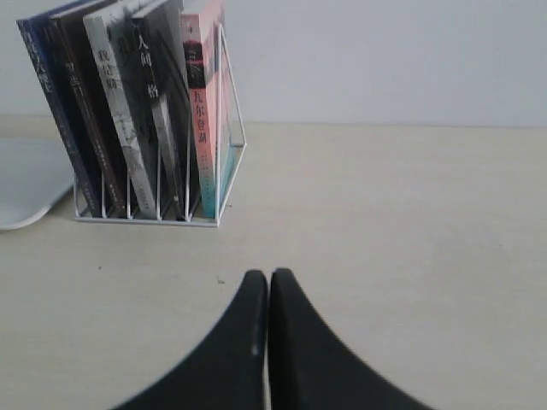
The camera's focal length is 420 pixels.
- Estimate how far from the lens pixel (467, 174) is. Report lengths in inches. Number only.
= 21.0
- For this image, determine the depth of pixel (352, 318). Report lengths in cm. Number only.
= 34.6
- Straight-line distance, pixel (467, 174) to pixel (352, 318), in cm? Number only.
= 28.8
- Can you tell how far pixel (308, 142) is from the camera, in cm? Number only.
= 62.5
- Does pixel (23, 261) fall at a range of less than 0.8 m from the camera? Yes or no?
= yes
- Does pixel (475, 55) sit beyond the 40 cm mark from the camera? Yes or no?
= yes
